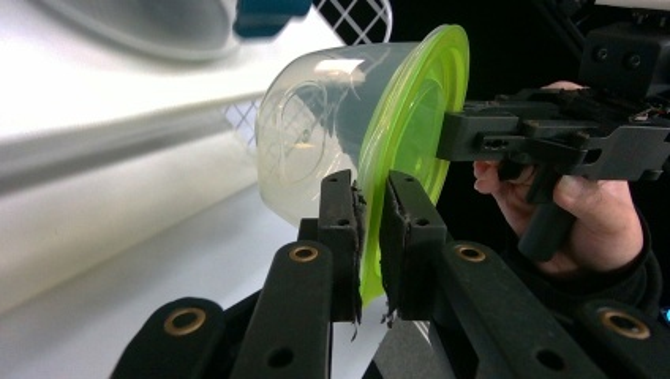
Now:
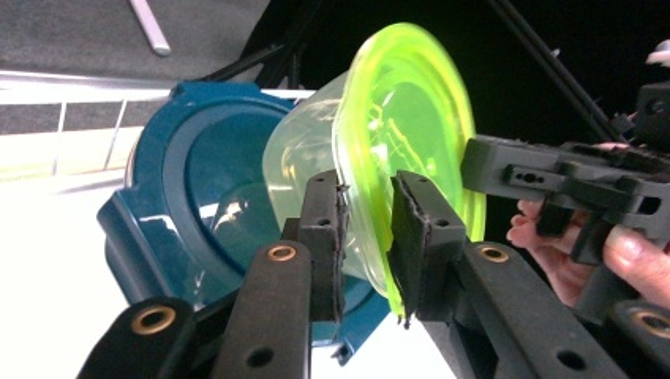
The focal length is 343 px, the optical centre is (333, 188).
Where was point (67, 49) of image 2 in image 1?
out of view
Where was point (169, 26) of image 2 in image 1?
out of view
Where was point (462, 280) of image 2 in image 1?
on the gripper
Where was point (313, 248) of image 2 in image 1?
on the gripper
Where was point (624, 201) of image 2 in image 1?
moved
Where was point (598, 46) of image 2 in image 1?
out of view
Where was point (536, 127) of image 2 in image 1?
[487, 20]
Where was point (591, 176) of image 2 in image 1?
moved
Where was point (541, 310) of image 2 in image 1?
on the gripper
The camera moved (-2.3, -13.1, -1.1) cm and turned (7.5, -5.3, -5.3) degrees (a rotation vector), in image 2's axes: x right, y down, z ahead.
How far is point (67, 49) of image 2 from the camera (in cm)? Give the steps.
In image 1: out of view, so can't triangulate
Depth by eye: about 120.5 cm
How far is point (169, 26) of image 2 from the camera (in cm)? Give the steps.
In image 1: out of view, so can't triangulate
Depth by eye: about 160.2 cm
